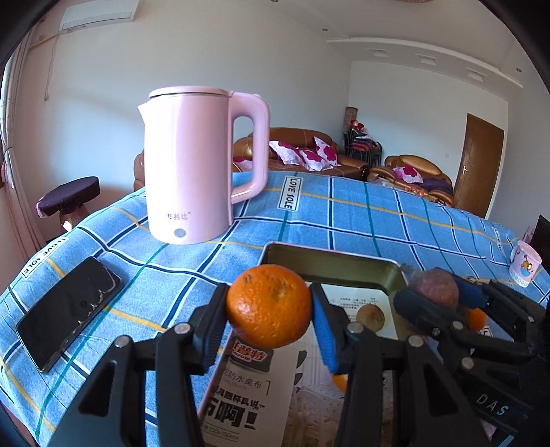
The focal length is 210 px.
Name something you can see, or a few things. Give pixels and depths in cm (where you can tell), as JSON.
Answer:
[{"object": "pink mug", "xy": [524, 263]}, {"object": "orange mandarin", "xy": [269, 306], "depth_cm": 9.3}, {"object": "metal tray", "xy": [330, 266], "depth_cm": 22.3}, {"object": "small brownish fruit", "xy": [370, 317], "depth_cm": 16.8}, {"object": "black phone", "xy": [69, 311]}, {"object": "pink kettle", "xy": [193, 165], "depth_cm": 24.6}]

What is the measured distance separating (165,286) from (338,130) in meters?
4.465

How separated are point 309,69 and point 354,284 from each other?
3756mm

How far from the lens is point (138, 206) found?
32.6 centimetres

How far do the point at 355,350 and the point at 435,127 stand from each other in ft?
14.920

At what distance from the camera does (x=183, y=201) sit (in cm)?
25.9

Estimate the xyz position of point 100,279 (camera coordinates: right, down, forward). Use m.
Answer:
(-0.197, 0.051, 0.184)

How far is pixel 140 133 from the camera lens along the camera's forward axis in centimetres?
160.5

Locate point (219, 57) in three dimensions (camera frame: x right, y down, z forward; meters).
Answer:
(-0.567, -2.034, 1.715)

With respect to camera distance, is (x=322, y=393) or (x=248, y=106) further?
(x=248, y=106)

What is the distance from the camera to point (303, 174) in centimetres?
43.3

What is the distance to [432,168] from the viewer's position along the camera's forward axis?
2.760m

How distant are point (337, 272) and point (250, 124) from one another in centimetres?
269.0

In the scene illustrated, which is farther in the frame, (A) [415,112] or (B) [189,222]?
(A) [415,112]

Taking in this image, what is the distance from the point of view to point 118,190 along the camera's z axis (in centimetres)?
167.9

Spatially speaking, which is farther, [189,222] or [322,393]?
[189,222]

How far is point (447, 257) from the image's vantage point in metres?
0.289

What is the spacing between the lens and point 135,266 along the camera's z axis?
0.226 metres
